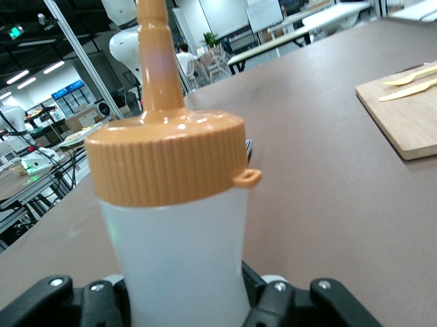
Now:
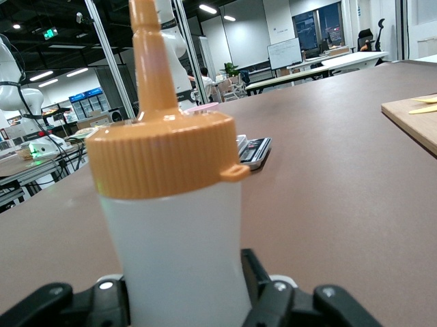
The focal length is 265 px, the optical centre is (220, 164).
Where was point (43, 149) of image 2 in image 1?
[36, 164]
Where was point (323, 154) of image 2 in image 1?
[300, 158]
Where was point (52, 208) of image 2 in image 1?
[56, 239]
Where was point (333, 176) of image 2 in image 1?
[308, 186]
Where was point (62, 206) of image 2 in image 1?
[64, 235]
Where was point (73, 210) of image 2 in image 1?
[75, 241]
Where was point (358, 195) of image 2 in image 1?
[328, 211]
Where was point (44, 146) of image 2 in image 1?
[37, 161]
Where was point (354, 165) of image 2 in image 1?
[327, 172]
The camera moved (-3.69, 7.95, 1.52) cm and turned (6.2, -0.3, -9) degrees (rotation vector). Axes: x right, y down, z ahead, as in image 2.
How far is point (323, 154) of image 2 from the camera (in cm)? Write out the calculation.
Same point in image 1: (300, 158)
Lens distortion: small
With the camera's turn undone = (300, 158) rotated by (-6.2, 0.3, 9) degrees = (300, 199)
Parallax in y = 199 - 154 = 45 px
Pixels from centre = 199 - 164 = 35 px
Depth = (focal length * move down - pixels from centre * move ahead) / parallax = (265 * 7.95 - 35 * 1.52) / 45 = (2106.75 - 53.2) / 45 = 2053.55 / 45 = 45.6 cm
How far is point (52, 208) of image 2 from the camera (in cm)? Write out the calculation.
Same point in image 1: (56, 239)
Lens distortion: small
With the camera's turn undone = (56, 239) rotated by (-6.2, 0.3, 9) degrees = (40, 243)
Parallax in y = 243 - 208 = 35 px
Pixels from centre = 243 - 164 = 79 px
Depth = (focal length * move down - pixels from centre * move ahead) / parallax = (265 * 7.95 - 79 * 1.52) / 35 = (2106.75 - 120.08) / 35 = 1986.67 / 35 = 56.8 cm
